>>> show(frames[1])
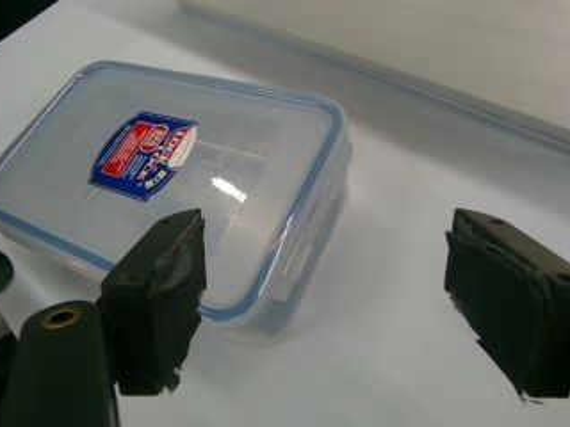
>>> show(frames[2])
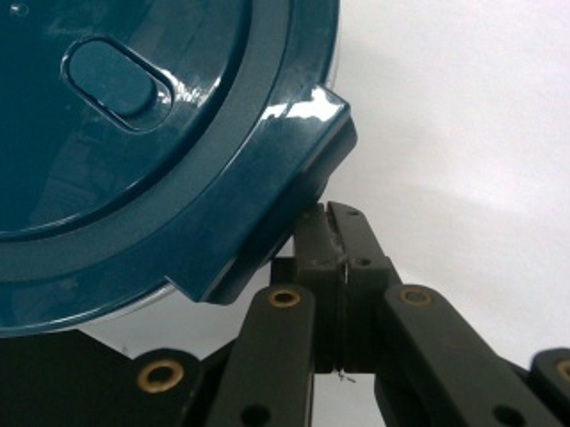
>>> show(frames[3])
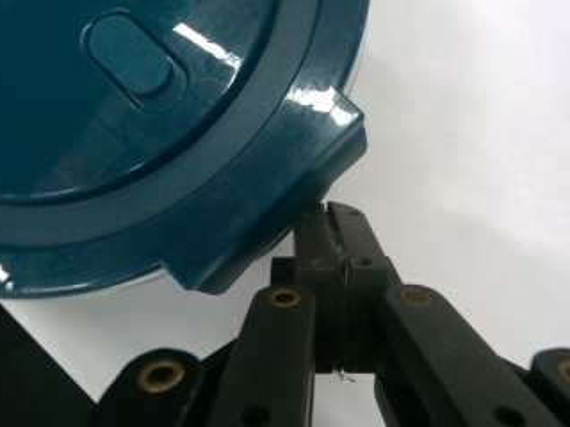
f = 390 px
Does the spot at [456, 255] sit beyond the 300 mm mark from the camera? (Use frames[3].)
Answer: no
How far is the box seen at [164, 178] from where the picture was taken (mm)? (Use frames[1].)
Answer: 192
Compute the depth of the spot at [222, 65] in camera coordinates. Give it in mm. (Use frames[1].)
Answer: 337
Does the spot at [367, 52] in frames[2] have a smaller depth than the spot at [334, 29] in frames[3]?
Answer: no
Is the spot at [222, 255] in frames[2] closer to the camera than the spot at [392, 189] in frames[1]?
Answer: yes
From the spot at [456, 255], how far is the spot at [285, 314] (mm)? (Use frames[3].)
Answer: 95
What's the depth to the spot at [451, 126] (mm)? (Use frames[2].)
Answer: 176
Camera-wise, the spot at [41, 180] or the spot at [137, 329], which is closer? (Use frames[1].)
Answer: spot at [137, 329]
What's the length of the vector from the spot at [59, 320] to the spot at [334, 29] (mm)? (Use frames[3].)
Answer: 147
